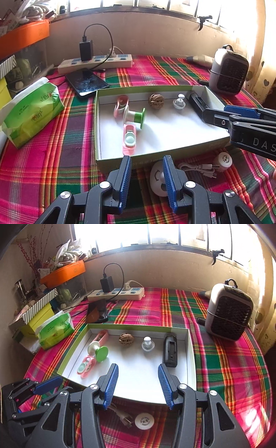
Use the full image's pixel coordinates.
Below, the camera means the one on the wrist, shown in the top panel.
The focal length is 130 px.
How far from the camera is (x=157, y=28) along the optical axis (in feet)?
1.61

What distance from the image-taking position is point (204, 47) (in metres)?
0.56

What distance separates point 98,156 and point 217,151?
18.5 centimetres

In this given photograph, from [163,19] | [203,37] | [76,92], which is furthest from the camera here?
[203,37]

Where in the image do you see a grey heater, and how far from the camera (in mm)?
(229, 74), 292 mm

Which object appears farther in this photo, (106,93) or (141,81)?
(141,81)

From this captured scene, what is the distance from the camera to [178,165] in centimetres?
15.9

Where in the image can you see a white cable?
(201, 168)

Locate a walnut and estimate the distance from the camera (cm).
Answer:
[156,101], 24.1 cm

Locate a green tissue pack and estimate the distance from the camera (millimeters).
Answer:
(33, 113), 186 millimeters

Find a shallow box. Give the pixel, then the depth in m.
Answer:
(158, 153), 0.145 m

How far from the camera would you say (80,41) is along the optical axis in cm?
46.6

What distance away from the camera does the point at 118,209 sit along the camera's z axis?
6.1 cm

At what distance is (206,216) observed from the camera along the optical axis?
4.3 centimetres

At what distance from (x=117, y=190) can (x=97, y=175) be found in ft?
0.32

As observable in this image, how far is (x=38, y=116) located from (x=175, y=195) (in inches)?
9.49

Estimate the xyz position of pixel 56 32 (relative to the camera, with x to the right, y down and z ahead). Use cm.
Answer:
(-34.5, -34.3, 40.8)

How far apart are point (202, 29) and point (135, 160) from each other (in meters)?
0.66

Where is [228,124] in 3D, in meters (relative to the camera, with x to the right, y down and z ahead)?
(0.091, 0.010, 0.112)

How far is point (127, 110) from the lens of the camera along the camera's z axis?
0.670 ft

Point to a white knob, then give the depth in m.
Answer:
[179,102], 0.251 m

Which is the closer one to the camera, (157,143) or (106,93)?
(157,143)

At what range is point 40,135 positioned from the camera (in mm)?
192
